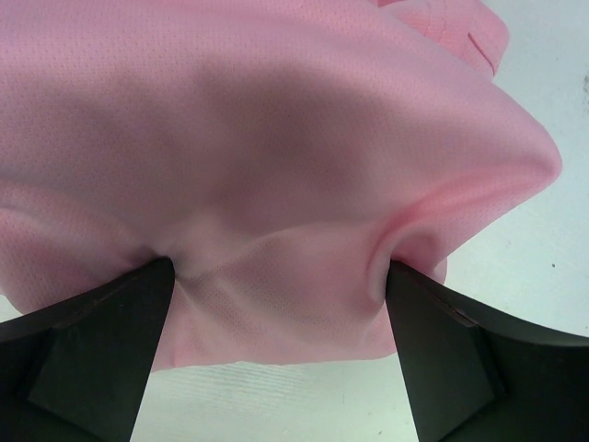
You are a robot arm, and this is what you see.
<question>Looking at this photo, what's the depth of the surface at (167, 225)? Give it in centimetres.</question>
<answer>12.4 centimetres</answer>
<question>From the camera's point of view, which is nearer: the surface at (479, 373) or the surface at (430, 351)?</question>
<answer>the surface at (479, 373)</answer>
<question>How far is the surface at (295, 108) to the surface at (167, 225)? Give it in centimetres.</question>
<answer>5.9 centimetres</answer>
<question>Checking: how far is the surface at (295, 108) from my camera right now? Give it in centimetres.</question>
<answer>10.0 centimetres</answer>
<question>Compute the depth of the surface at (417, 100) in camera coordinates. Give it in centimetres.</question>
<answer>9.7 centimetres</answer>
<question>Looking at this photo, what's the depth of the surface at (65, 64)? Give it in centimetres.</question>
<answer>9.2 centimetres</answer>
<question>Give me the range from the camera to the surface at (191, 168). Give it in centimetres.</question>
<answer>11.1 centimetres</answer>
<question>Distance from the surface at (417, 100) to the surface at (65, 64)? Give it in centimetres.</question>
<answer>9.3 centimetres</answer>
